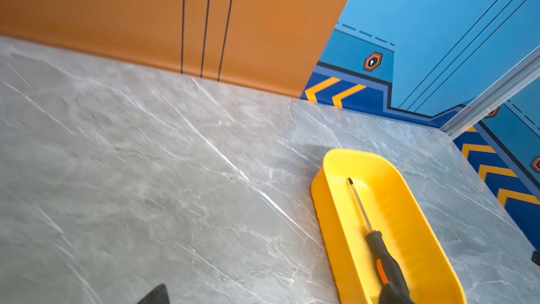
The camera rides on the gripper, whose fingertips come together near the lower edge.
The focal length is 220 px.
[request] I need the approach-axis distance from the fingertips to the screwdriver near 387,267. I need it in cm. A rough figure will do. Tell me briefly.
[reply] Around 15 cm forward.
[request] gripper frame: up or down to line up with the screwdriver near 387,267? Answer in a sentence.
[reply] Move the gripper down.
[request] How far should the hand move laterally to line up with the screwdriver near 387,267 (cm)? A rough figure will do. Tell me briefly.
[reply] Looks like 16 cm to the right.
